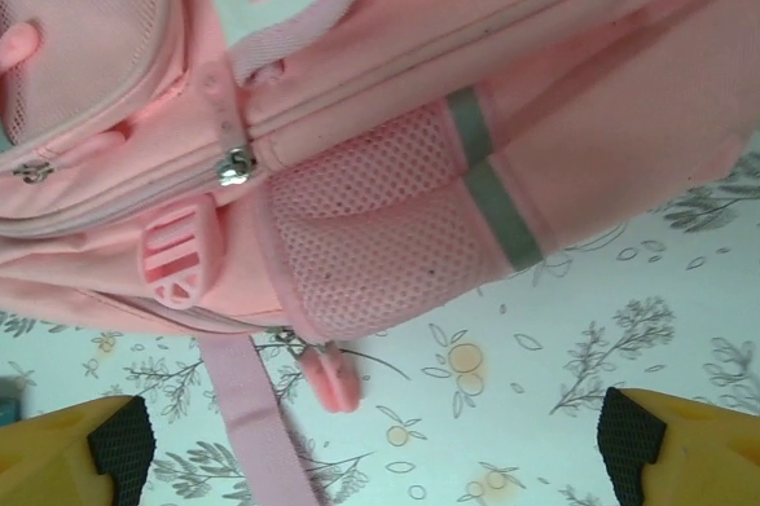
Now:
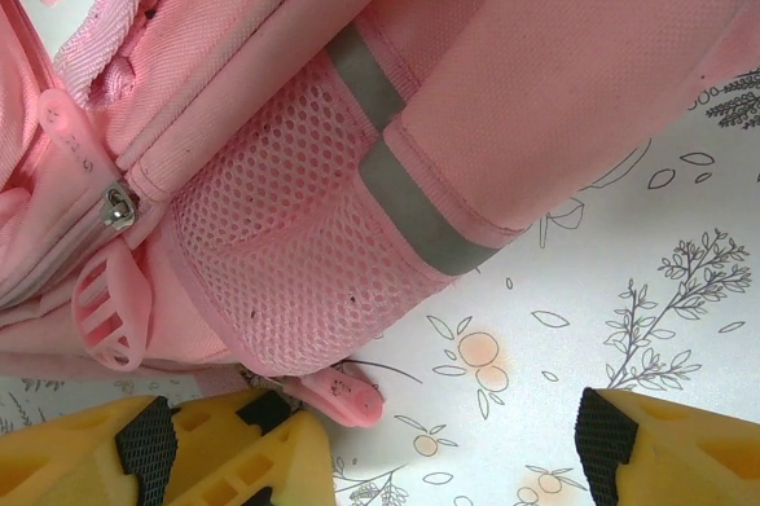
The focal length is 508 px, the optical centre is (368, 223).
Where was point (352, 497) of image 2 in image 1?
[314, 478]
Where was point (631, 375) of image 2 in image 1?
[578, 396]
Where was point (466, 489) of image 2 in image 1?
[423, 479]
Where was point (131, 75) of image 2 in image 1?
[280, 72]
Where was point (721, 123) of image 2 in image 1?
[672, 225]
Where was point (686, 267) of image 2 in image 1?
[632, 319]
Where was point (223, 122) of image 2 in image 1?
[355, 125]
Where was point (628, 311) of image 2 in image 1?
[586, 345]
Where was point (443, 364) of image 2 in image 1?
[432, 366]
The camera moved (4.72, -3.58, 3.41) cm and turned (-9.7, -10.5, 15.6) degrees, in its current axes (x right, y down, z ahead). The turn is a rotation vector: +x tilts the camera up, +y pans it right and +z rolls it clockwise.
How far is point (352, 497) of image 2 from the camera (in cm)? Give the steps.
Same point in image 1: (314, 478)
Lens distortion: small
With the camera's turn undone = (314, 478) rotated by (9.7, 10.5, -15.6) degrees = (462, 373)
Disparity in y = 373 - 497 = -124 px
Pixels from centre = 373 - 223 = 150 px
Depth = (focal length * move down - pixels from centre * move ahead) / disparity = (508 * (-3.58) - 150 * 3.41) / (-124) = (-1818.64 - 511.5) / (-124) = -2330.14 / (-124) = 18.8 cm
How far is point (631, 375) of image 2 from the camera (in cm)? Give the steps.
Same point in image 1: (578, 396)
Lens distortion: small
With the camera's turn undone = (578, 396) rotated by (9.7, 10.5, -15.6) degrees = (718, 239)
Disparity in y = 239 - 375 = -136 px
Pixels from centre = 239 - 223 = 16 px
Depth = (focal length * move down - pixels from centre * move ahead) / disparity = (508 * (-3.58) - 16 * 3.41) / (-136) = (-1818.64 - 54.56) / (-136) = -1873.2 / (-136) = 13.8 cm
